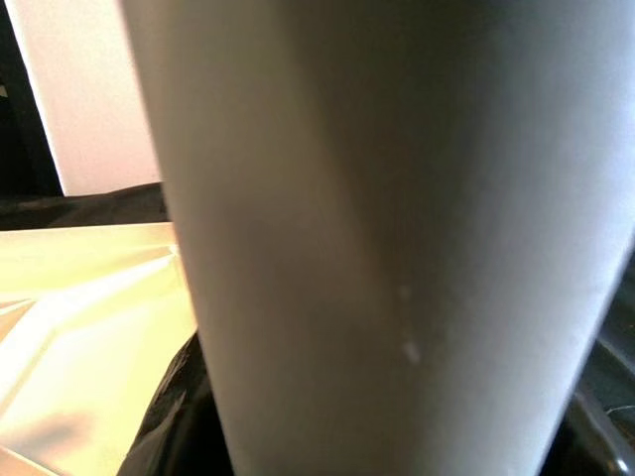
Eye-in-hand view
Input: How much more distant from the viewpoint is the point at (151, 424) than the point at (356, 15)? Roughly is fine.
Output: 1 in.
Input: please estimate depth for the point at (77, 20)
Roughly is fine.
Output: 20 in.
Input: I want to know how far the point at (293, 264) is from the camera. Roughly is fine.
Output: 2 in.
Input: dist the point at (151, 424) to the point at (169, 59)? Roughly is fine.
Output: 2 in.
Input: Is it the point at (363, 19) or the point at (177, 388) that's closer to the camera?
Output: The point at (363, 19).
